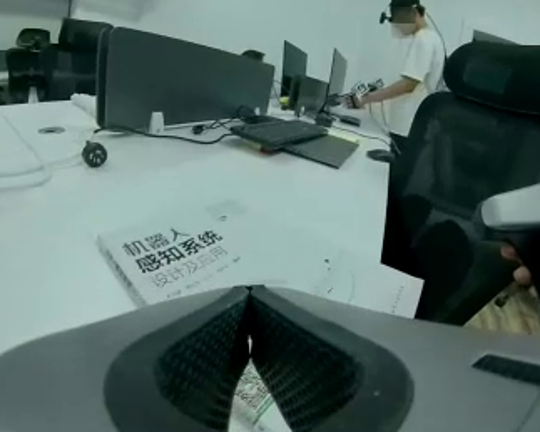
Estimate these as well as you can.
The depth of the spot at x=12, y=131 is 405 millimeters.
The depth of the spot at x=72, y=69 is 909 millimeters.
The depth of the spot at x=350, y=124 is 1626 millimeters.
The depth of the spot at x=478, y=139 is 444 millimeters.
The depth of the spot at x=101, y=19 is 2241 millimeters.
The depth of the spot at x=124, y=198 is 315 millimeters.
